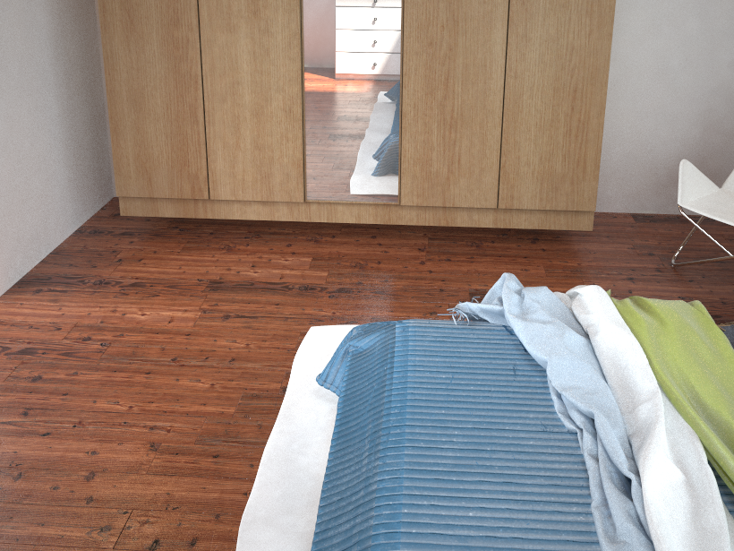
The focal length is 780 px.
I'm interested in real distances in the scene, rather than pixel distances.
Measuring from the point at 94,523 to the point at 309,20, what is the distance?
2.08 m

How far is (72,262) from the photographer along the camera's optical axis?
139 inches

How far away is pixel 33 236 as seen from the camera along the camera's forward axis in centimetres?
345

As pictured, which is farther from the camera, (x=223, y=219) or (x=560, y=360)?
(x=223, y=219)

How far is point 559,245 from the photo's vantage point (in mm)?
3709

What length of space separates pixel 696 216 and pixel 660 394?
2423 mm

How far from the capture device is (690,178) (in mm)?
3340

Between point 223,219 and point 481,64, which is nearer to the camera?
point 481,64

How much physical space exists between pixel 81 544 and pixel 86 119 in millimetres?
2404

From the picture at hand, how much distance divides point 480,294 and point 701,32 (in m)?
1.76

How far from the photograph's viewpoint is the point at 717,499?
163 centimetres

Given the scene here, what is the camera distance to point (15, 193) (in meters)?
3.26

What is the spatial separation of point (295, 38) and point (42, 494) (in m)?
1.97

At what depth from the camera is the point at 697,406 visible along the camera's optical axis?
193 cm

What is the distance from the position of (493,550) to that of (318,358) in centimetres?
126

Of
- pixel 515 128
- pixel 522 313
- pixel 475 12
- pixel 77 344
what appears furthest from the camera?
pixel 515 128

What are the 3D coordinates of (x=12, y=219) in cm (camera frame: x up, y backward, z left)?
(23, -326, 146)

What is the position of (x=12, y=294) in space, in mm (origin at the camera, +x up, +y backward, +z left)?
(-70, -3248, 1435)

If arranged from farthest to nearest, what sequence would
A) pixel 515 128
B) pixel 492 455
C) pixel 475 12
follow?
pixel 515 128 → pixel 475 12 → pixel 492 455

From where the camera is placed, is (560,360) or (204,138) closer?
(560,360)

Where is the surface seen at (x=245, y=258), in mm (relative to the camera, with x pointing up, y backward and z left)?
(80, -3564, 547)

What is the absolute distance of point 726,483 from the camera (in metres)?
1.72

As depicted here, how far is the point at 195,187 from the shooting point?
3.58m
